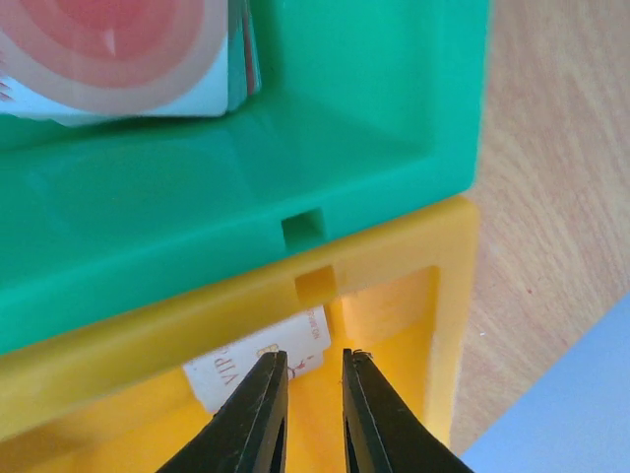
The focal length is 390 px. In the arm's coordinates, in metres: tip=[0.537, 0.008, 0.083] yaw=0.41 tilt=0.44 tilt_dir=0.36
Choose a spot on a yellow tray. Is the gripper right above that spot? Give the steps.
Yellow tray: at (148, 340)
Spot straight below the gripper: (242, 251)
Error right in the image ≈ -0.034 m
Error up in the image ≈ 0.033 m (measured in the arm's xy plane; from this camera angle, the point appears below the landing spot)
Image right, in the arm's axes = (cos(yaw), sin(yaw)) = (cos(0.41), sin(0.41)) = (0.917, 0.399)
Image up, in the arm's axes = (-sin(yaw), cos(yaw)) = (-0.399, 0.917)
Move = error right * image right + error up * image up = -0.034 * (0.917, 0.399) + 0.033 * (-0.399, 0.917) = (-0.044, 0.017) m
Target = tip + move = (0.537, 0.008) + (-0.044, 0.017) = (0.493, 0.025) m
Length of the move = sqrt((-0.044)^2 + 0.017^2) = 0.047 m
Lined up (within 0.02 m)? 0.047 >= 0.02, so no
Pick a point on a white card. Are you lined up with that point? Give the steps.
White card: at (236, 370)
Spot straight below the gripper: (242, 251)
Error right in the image ≈ -0.010 m
Error up in the image ≈ -0.046 m
Image right, in the arm's axes = (cos(yaw), sin(yaw)) = (cos(0.41), sin(0.41)) = (0.917, 0.399)
Image up, in the arm's axes = (-sin(yaw), cos(yaw)) = (-0.399, 0.917)
Move = error right * image right + error up * image up = -0.010 * (0.917, 0.399) + (-0.046) * (-0.399, 0.917) = (0.009, -0.046) m
Target = tip + move = (0.537, 0.008) + (0.009, -0.046) = (0.546, -0.038) m
Length of the move = sqrt(0.009^2 + (-0.046)^2) = 0.047 m
Lined up (within 0.02 m)? 0.047 >= 0.02, so no
